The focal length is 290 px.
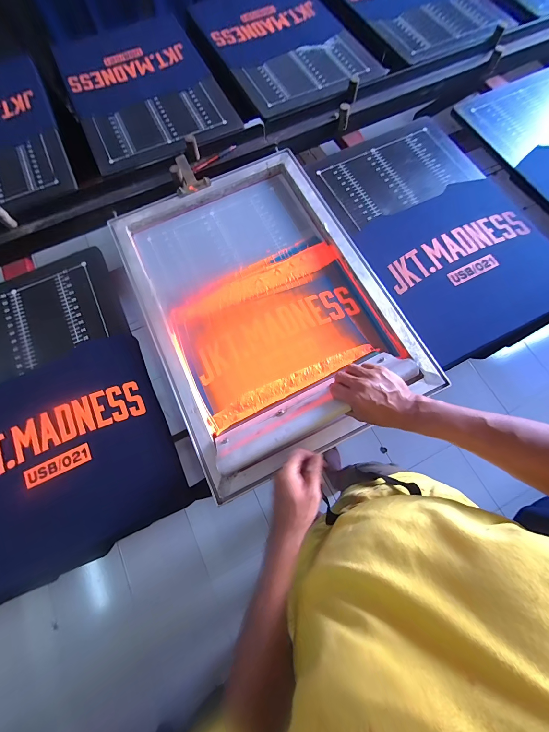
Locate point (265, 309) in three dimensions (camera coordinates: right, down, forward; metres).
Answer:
(-0.019, -0.120, 0.616)

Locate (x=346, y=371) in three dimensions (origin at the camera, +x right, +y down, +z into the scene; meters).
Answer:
(0.116, 0.008, 0.471)

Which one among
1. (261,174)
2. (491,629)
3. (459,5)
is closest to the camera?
(491,629)

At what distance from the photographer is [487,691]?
168mm

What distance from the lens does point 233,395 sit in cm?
56.9

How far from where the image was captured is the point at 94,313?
2.061 feet

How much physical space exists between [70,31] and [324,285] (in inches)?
64.08

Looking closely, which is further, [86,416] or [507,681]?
[86,416]

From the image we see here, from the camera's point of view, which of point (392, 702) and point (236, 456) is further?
point (236, 456)

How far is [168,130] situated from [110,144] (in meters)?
0.15

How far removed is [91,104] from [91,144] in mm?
143

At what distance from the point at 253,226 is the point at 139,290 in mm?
292

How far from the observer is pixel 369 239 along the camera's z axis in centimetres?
66.7

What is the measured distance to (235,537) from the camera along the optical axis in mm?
1266

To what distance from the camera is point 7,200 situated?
2.313 feet

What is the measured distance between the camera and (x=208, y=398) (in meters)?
0.57

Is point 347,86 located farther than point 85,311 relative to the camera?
Yes

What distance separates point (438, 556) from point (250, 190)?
77.2 cm

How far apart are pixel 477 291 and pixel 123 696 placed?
1.79 m

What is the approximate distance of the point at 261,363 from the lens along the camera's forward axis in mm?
588

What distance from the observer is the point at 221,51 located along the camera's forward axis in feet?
2.81

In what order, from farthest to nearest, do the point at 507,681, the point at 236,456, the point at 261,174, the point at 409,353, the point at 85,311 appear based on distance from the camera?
the point at 261,174
the point at 85,311
the point at 409,353
the point at 236,456
the point at 507,681

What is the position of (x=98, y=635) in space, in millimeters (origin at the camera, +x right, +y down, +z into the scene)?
(-690, 1054, 1148)
